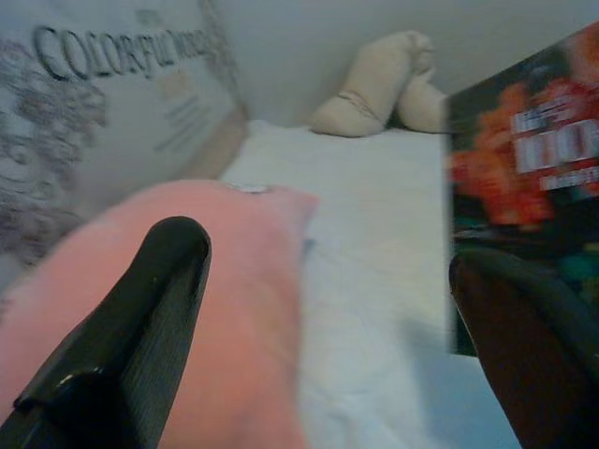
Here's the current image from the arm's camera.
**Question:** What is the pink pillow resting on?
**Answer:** A white bed surface

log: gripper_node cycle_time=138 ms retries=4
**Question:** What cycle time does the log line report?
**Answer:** 138 ms

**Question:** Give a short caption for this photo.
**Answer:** Robot gripper over a bed with pillows

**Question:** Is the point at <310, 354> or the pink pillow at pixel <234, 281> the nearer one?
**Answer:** pink pillow at pixel <234, 281>

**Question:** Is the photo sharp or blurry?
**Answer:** The photo is blurry, with soft edges on most things in view.

